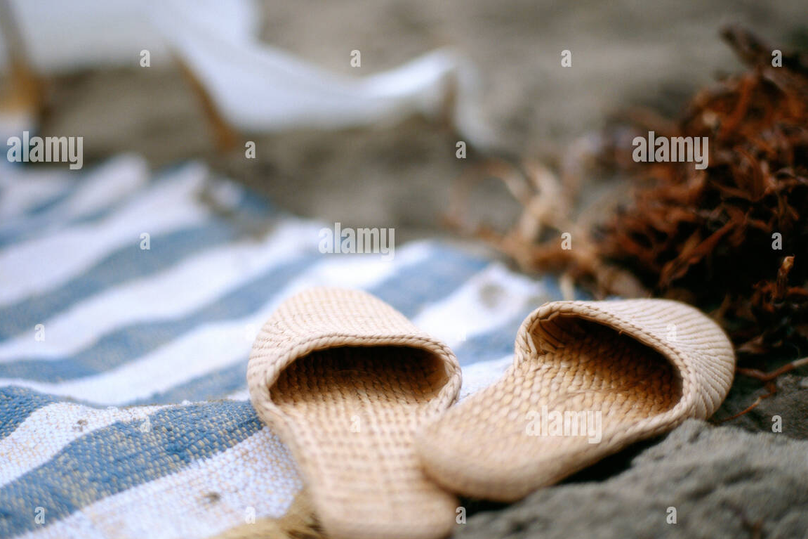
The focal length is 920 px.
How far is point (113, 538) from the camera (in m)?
0.60
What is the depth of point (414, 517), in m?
0.58
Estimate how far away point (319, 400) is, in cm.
66.6
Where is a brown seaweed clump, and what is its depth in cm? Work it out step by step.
Position in the image: (731, 209)
Edges: (740, 355), (752, 36)
Span in pixels = sqrt((752 - 740)^2 + (355 - 36)^2) = 319 px
Physical span ≈ 27.5 cm
Distance = focal length * physical span / span in pixels = 920 * 27.5 / 319 = 79.3 cm
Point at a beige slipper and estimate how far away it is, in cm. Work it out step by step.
Position in the image: (580, 393)
Edges: (425, 466), (720, 329)
Span in pixels = sqrt((720 - 425)^2 + (466 - 329)^2) = 325 px
Physical span ≈ 23.2 cm
Distance = focal length * physical span / span in pixels = 920 * 23.2 / 325 = 65.7 cm
